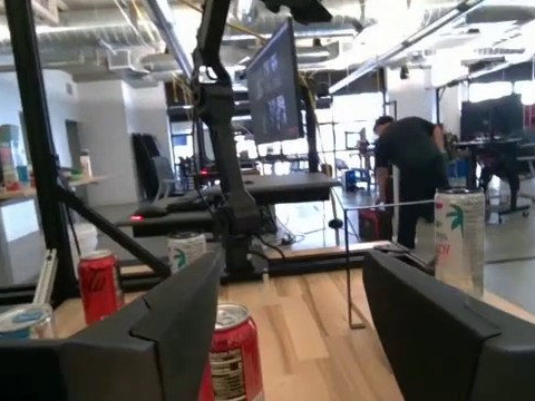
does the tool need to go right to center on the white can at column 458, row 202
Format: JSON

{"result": true}

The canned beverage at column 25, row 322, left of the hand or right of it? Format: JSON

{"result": "left"}

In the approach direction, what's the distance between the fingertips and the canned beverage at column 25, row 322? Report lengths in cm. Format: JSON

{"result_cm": 18.0}

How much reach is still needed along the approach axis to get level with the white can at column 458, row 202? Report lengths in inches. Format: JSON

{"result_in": 12.6}

